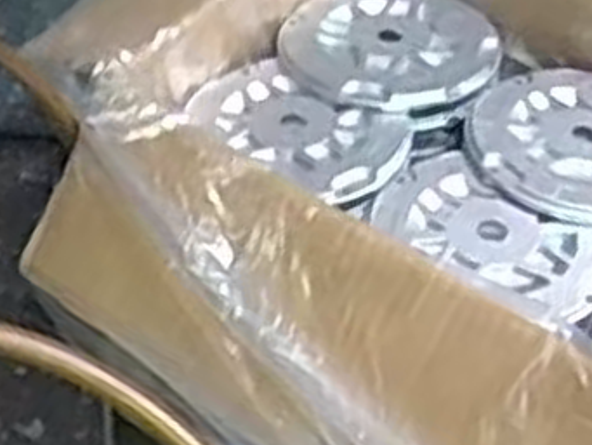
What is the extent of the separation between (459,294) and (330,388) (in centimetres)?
7.7

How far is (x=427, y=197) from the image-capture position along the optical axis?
2.391ft

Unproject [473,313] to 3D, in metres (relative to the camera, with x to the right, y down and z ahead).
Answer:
(0.083, 0.043, 0.610)

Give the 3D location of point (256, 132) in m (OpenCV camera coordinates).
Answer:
(-0.023, -0.053, 0.764)

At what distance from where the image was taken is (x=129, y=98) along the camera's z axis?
70.9 cm

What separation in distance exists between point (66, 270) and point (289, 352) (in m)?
0.150

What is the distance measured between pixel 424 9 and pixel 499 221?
18.4 cm

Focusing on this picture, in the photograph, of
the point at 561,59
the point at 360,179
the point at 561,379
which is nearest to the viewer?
the point at 561,379

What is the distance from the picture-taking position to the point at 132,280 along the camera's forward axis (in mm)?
695

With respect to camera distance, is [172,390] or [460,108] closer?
[172,390]

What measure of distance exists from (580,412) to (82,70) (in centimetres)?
33.5

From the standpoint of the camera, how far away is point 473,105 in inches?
30.68

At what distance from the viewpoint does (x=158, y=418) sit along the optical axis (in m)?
0.480

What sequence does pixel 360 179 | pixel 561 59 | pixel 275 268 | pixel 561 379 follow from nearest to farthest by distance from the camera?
1. pixel 561 379
2. pixel 275 268
3. pixel 360 179
4. pixel 561 59

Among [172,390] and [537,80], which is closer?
[172,390]

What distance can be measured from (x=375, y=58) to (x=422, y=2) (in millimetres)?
66

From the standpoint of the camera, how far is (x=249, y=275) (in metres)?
0.660

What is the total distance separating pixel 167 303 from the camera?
68.2cm

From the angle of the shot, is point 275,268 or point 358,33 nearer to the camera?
point 275,268

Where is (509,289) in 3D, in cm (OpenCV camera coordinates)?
(11.2, 3.5, 68.2)

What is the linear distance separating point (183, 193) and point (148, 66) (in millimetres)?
112

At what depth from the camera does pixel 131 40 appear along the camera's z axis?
0.758 m

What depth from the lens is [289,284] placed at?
0.652m
